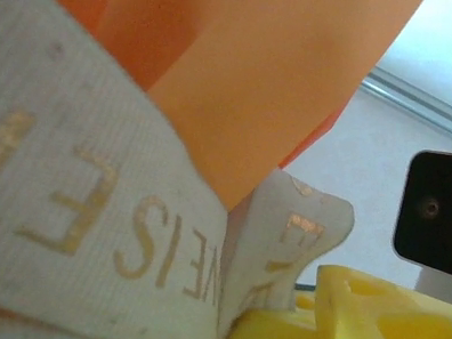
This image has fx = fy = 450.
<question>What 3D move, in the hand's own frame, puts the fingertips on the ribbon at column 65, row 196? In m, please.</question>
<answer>0.022m left, then 0.043m up, then 0.028m back</answer>
